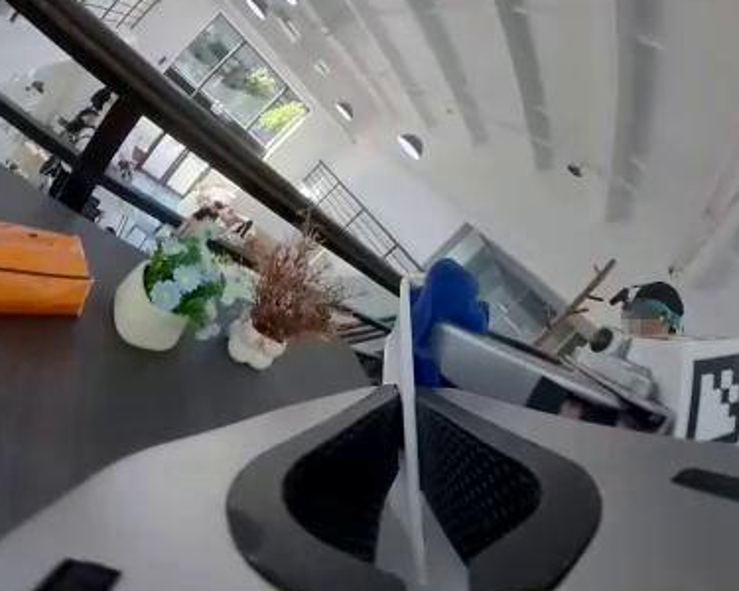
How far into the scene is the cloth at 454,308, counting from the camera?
Roughly 15.3 centimeters

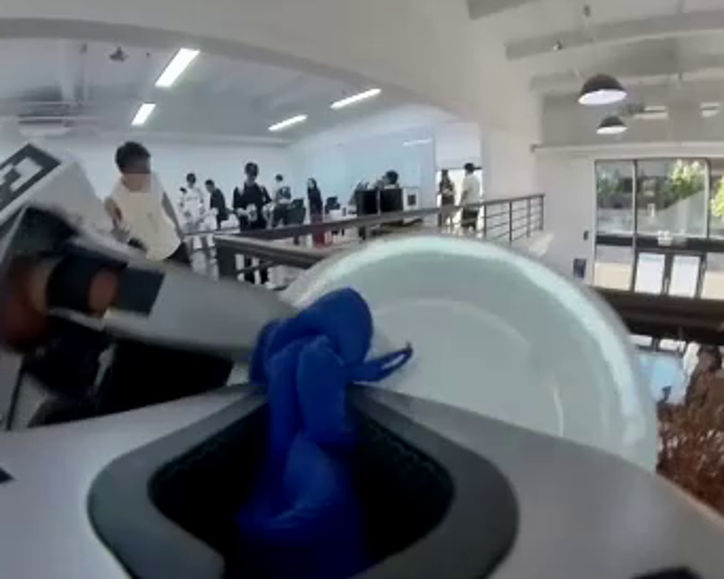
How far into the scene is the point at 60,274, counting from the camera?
Roughly 9.4 centimeters

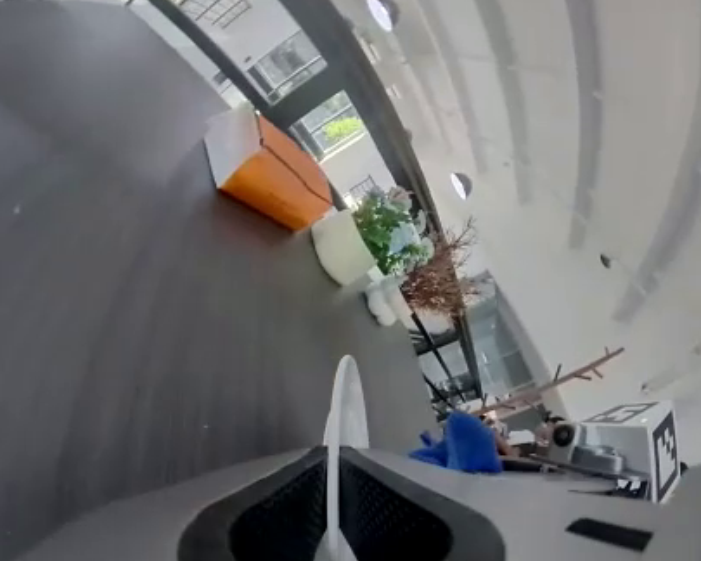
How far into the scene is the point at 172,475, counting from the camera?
Roughly 8.2 centimeters

